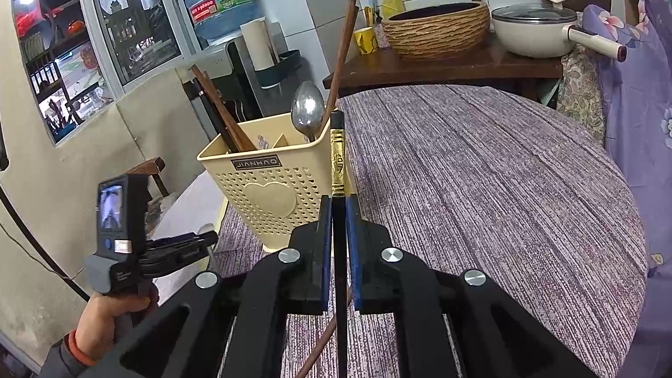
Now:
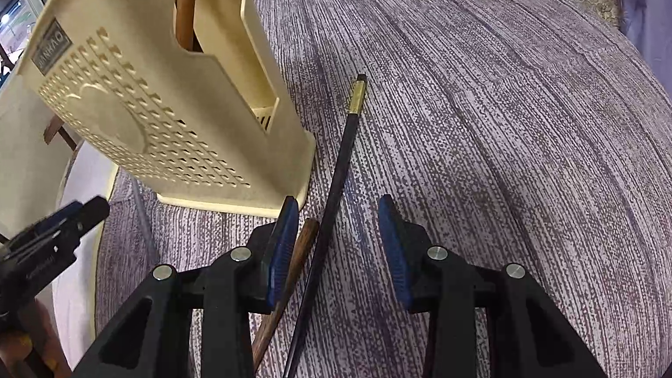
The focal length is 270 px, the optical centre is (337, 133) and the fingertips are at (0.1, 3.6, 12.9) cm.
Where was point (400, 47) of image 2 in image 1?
[416, 167]
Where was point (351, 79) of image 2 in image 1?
[387, 188]
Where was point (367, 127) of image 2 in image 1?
[396, 213]
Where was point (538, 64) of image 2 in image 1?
[500, 170]
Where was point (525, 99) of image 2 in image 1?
[486, 192]
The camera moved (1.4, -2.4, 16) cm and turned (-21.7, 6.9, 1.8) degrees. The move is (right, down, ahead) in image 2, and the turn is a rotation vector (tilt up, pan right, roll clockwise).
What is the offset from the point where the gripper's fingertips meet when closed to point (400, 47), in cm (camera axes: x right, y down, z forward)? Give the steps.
In image 1: (416, 167)
Lens distortion: too large to triangulate
Estimated depth: about 22.4 cm
Right of the camera: about 5.5 cm
Down from the camera: about -7.6 cm
Offset = (right, down, depth) - fingertips = (5.5, -7.6, 22.4) - (0.1, 3.6, 12.9) = (5.4, -11.2, 9.5) cm
Is that point where the fingertips would close? no
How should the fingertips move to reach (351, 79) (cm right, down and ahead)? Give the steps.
In image 1: (387, 188)
Lens distortion: small
Without the rotation = (387, 188) rotated by (21.7, -6.9, -1.8) degrees = (354, 83)
Parallax in y = 83 - 79 = 4 px, too small to triangulate
Estimated depth: about 21.0 cm
Right of the camera = (x - centre x) * depth / focal length = (351 - 337) * 21.0 / 270 = 1.1 cm
Down from the camera = (y - centre y) * depth / focal length = (79 - 133) * 21.0 / 270 = -4.2 cm
Offset = (right, down, depth) - fingertips = (1.1, -4.2, 21.0) - (0.1, 3.6, 12.9) = (1.0, -7.8, 8.1) cm
Is that point where the fingertips would close? no
